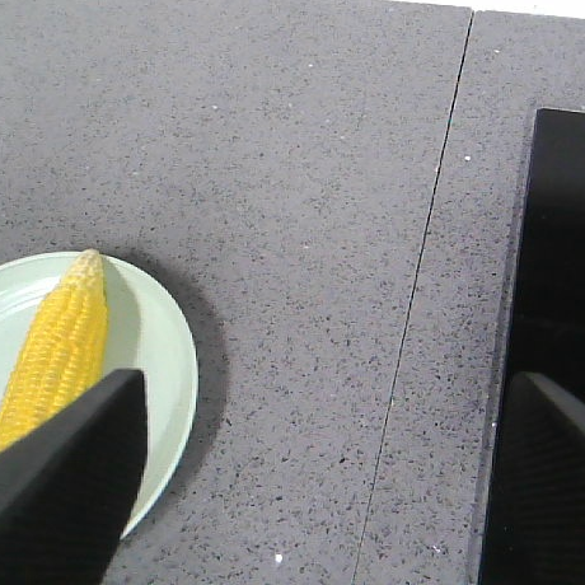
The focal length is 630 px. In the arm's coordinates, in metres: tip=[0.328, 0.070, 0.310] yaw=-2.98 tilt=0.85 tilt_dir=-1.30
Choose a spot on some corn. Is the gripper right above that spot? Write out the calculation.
Corn: at (60, 356)
Spot straight below the gripper: (373, 522)
Offset right in the picture ≈ -0.168 m
Offset up in the picture ≈ 0.081 m
Picture right, in the arm's axes = (cos(yaw), sin(yaw)) = (cos(-2.98), sin(-2.98)) = (-0.987, -0.161)
Picture up, in the arm's axes = (-sin(yaw), cos(yaw)) = (0.161, -0.987)
Move = offset right × picture right + offset up × picture up = -0.168 × (-0.987, -0.161) + 0.081 × (0.161, -0.987) = (0.179, -0.053) m
Goal = tip + move = (0.328, 0.070) + (0.179, -0.053) = (0.507, 0.017) m
Length of the move = √(0.179² + (-0.053)²) = 0.187 m
Lined up (within 0.02 m)? 0.187 ≥ 0.02, so no
